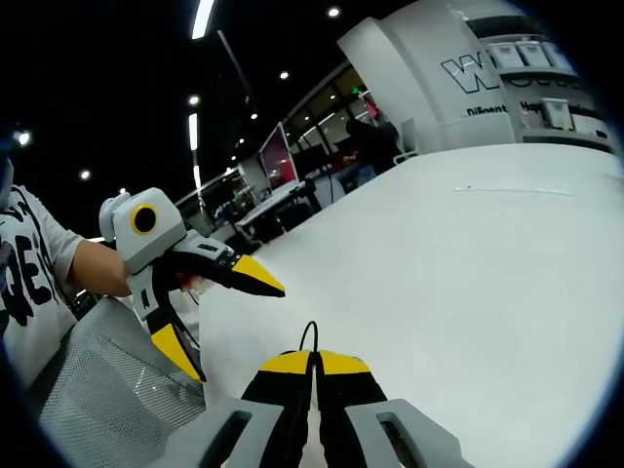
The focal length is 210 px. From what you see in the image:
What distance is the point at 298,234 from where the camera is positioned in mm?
593

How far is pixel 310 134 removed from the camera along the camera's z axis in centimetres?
365.8

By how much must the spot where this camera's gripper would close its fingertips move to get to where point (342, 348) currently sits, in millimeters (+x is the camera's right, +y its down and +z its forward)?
(23, 36, 56)

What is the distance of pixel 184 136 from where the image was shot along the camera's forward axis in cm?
247.4

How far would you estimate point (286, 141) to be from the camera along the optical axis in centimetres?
63.6

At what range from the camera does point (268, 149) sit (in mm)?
803

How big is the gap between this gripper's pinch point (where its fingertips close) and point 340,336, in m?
0.081

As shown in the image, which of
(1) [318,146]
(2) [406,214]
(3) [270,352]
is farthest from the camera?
(1) [318,146]

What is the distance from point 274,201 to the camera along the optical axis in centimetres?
67.2

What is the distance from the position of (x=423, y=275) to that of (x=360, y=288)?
81 millimetres

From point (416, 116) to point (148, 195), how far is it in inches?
99.10

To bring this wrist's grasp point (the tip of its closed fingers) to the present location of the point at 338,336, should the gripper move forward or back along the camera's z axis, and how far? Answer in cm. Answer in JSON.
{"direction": "forward", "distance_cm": 7.3}

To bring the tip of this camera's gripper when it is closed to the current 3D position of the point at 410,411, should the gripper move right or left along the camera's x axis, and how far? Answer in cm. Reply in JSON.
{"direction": "right", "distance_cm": 2.7}

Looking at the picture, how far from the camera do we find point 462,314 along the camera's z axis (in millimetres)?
144

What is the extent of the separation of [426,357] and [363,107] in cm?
357.0

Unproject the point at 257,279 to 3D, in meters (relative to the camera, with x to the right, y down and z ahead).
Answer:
(-0.044, 0.025, 0.155)

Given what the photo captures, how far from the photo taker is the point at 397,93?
1745 millimetres

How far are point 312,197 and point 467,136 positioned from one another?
37.26 inches

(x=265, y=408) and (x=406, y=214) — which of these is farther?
(x=406, y=214)

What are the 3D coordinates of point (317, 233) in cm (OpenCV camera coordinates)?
(0.7, -3.4, 52.3)

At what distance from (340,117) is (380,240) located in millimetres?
3630

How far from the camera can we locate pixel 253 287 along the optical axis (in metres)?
0.159

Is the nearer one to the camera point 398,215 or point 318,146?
point 398,215

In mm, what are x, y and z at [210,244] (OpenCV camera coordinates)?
(-101, -3, 183)

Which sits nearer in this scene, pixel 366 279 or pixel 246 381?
pixel 246 381

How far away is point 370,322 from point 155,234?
0.230 m

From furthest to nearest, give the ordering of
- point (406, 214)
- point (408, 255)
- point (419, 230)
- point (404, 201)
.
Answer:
point (404, 201)
point (406, 214)
point (419, 230)
point (408, 255)
